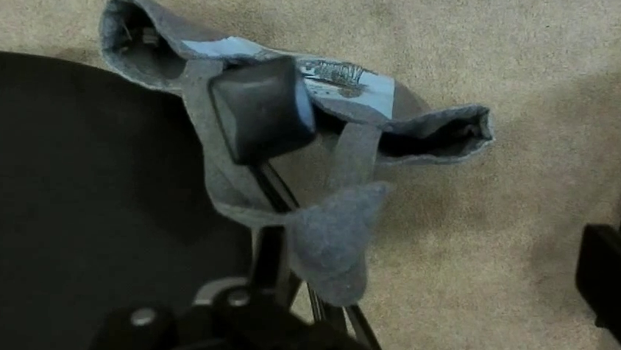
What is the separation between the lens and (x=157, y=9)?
424 mm

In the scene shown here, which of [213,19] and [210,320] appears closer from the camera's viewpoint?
[210,320]

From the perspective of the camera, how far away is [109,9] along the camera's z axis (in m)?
0.40

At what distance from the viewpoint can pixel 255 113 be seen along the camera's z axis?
0.14 m

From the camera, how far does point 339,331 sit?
0.09m

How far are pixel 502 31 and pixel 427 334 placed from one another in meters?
0.62

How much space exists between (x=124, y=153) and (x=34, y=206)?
0.361 ft

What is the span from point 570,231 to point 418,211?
12.31 inches

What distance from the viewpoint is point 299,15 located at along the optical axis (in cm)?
99.0

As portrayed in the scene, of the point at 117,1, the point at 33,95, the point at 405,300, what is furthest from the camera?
the point at 405,300

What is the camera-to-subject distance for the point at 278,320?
107 mm

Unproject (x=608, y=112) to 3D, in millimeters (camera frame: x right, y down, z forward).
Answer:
(567, -119, 1007)

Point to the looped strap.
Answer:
(333, 245)

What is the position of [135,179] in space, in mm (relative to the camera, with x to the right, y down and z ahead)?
(-189, 5, 593)

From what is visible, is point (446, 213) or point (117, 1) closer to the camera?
point (117, 1)

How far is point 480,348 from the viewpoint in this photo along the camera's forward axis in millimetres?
1127

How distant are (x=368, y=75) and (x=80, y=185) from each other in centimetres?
33.4

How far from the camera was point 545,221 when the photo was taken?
1059 mm
